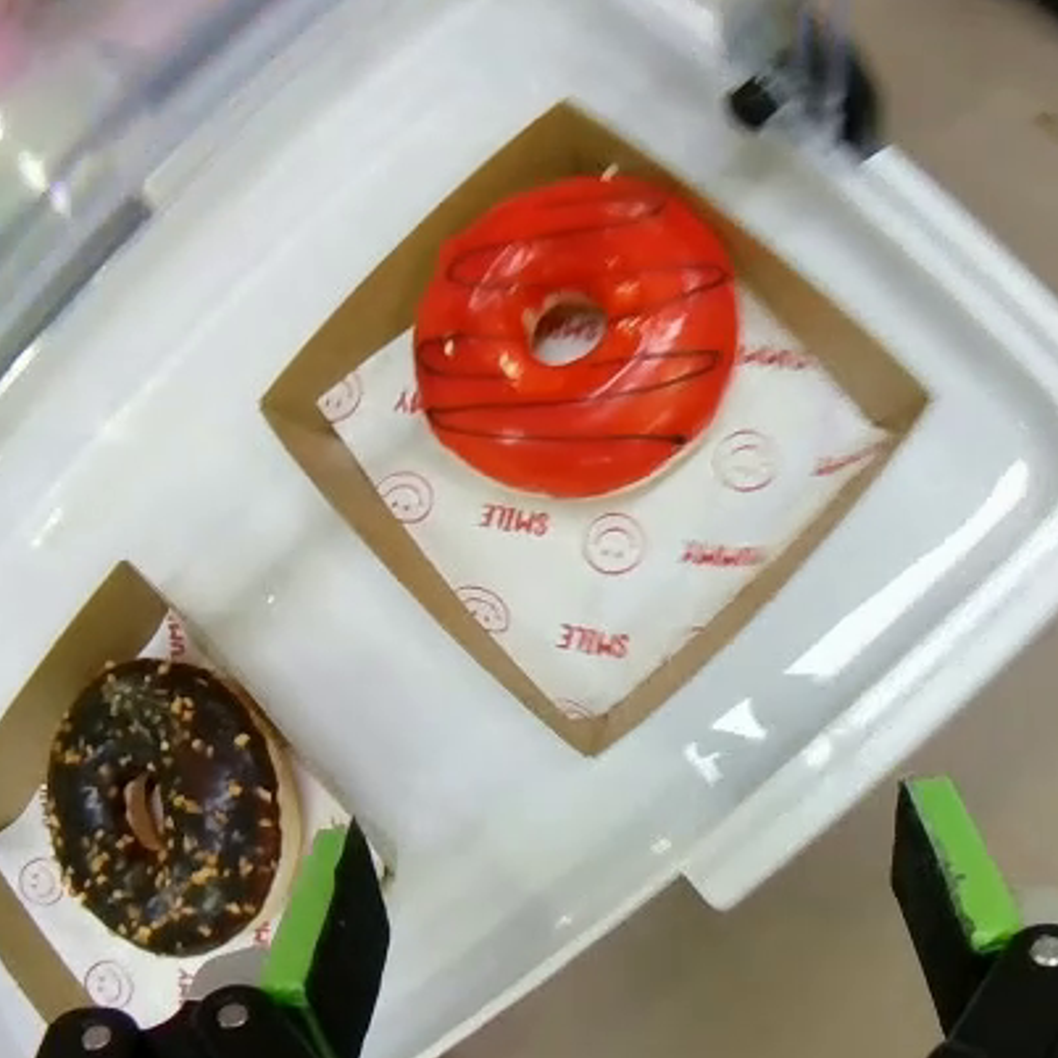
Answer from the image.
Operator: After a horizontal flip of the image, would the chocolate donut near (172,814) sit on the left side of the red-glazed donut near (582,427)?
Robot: no
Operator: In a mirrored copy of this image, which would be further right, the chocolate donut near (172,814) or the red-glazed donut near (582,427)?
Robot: the chocolate donut
